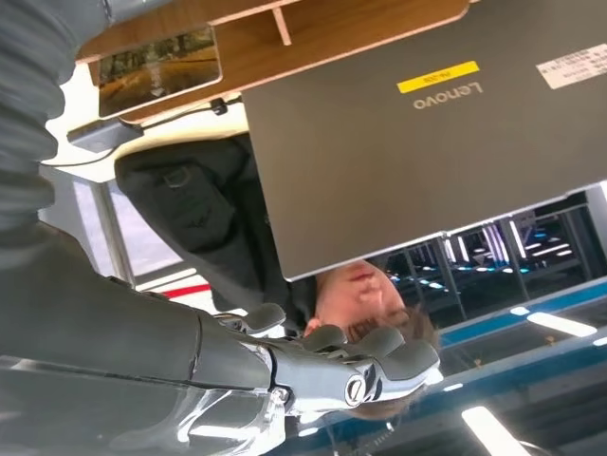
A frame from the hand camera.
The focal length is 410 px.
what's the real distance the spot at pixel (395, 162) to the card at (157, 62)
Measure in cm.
about 21.5 centimetres
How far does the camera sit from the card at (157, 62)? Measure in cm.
about 18.8 centimetres
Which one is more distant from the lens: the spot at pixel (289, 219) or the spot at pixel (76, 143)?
the spot at pixel (76, 143)
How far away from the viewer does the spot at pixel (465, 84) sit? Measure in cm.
about 36.9 centimetres
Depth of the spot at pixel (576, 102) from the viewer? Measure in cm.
about 34.1 centimetres
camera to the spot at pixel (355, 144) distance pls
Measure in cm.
about 36.1 centimetres
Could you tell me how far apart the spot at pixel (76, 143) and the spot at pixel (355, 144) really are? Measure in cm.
about 34.3 centimetres
